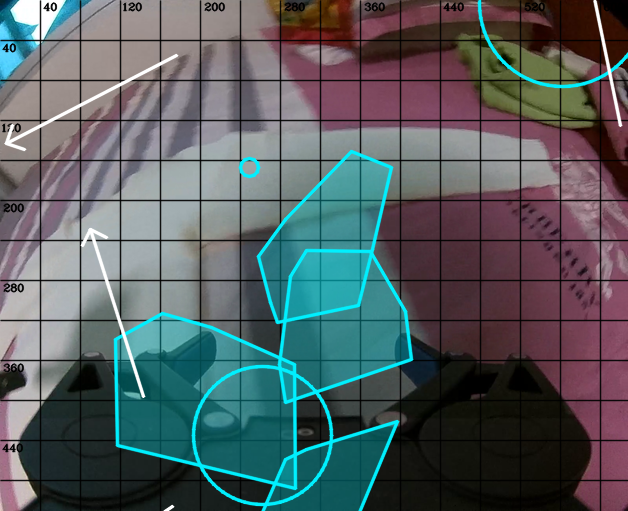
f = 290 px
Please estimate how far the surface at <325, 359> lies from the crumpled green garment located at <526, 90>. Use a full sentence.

The straight-line distance between the surface at <325, 359> and the crumpled green garment located at <526, 90> is 39.8cm.

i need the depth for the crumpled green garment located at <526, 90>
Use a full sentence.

The distance between the lens and the crumpled green garment located at <526, 90> is 24.3cm.

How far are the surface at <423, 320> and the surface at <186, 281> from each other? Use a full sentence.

The distance from the surface at <423, 320> to the surface at <186, 281> is 19.0cm.

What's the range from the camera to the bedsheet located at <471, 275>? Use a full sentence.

The camera sees the bedsheet located at <471, 275> at a depth of 18.3cm.

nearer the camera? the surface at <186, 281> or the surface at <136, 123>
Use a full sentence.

Out of the surface at <186, 281> and the surface at <136, 123>, closest to the camera is the surface at <186, 281>.

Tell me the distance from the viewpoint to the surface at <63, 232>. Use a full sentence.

The z-distance from the camera to the surface at <63, 232> is 34.3cm.

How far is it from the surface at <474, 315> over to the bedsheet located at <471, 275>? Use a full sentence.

The Euclidean distance from the surface at <474, 315> to the bedsheet located at <471, 275> measures 3.1cm.

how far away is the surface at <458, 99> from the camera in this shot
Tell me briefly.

The camera is separated from the surface at <458, 99> by 30.5cm.

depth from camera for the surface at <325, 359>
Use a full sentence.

As far as I can tell, the surface at <325, 359> is 17.7cm from the camera.

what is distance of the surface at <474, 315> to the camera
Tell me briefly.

From the lens, the surface at <474, 315> is about 16.8cm away.

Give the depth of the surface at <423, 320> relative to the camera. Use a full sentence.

Seen from the camera, the surface at <423, 320> lies at a depth of 17.6cm.

